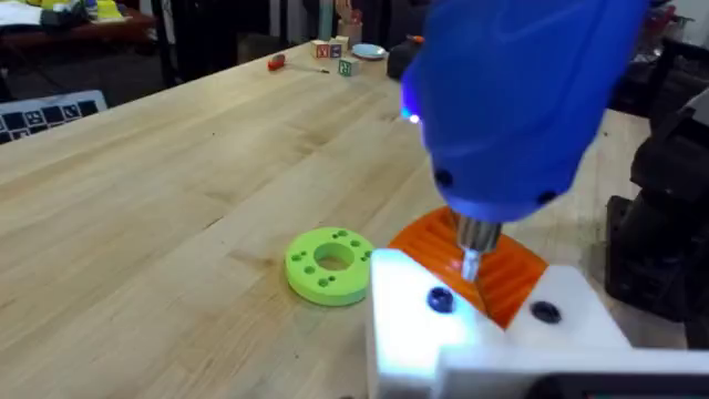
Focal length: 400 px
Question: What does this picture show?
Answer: A blue tool with a metal tip is held over a light wooden table, with a green holed disc, a ridged orange piece and white gripper parts close by, and a screwdriver, lettered blocks and a small plate farther back.

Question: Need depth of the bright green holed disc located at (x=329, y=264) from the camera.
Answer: Approximately 39.0 centimetres.

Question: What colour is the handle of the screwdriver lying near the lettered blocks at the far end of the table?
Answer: The screwdriver's handle is red.

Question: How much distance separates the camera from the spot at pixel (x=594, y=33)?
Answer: Approximately 7.4 centimetres.

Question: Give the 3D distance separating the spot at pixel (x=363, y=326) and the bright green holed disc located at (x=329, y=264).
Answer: Approximately 7.4 centimetres.

